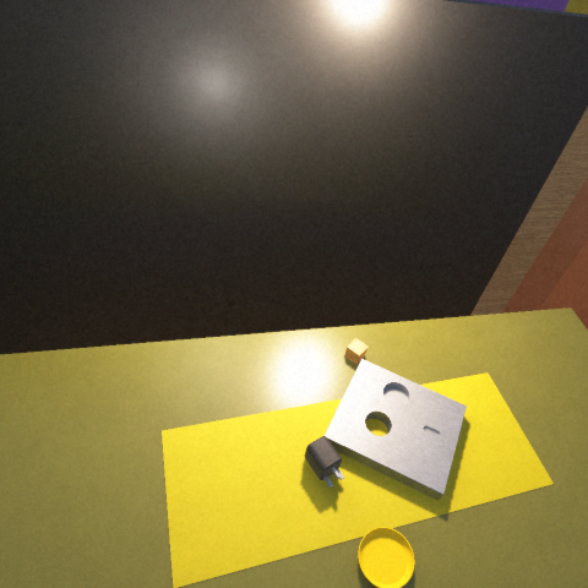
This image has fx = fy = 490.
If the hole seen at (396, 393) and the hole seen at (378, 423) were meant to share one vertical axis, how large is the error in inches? 3
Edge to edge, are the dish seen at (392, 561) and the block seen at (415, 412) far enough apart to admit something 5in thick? no
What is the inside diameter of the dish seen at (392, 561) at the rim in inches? 3
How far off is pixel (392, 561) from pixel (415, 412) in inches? 9
